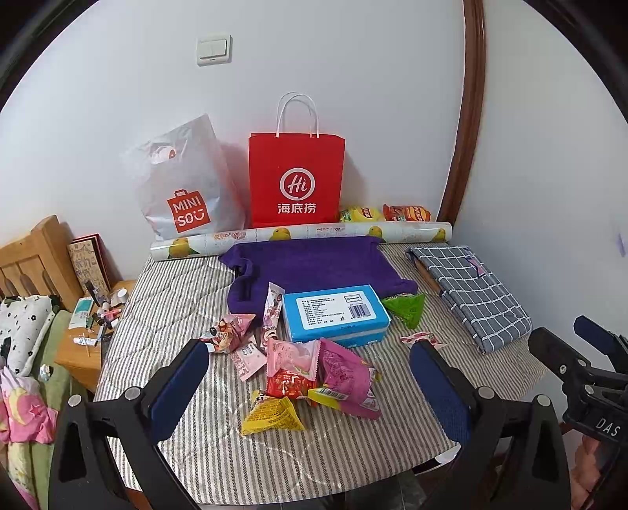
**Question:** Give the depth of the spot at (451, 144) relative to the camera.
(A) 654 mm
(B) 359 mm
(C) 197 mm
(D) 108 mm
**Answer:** (A)

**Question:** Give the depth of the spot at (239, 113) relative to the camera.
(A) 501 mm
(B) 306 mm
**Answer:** (A)

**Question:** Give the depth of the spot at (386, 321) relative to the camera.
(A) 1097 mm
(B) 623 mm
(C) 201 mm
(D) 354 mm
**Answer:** (D)

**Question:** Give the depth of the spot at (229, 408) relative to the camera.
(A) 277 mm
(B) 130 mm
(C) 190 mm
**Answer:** (A)

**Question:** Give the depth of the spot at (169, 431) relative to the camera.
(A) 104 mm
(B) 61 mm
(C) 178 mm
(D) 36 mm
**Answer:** (B)

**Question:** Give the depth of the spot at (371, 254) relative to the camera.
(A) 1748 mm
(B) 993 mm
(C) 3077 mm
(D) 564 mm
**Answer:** (D)

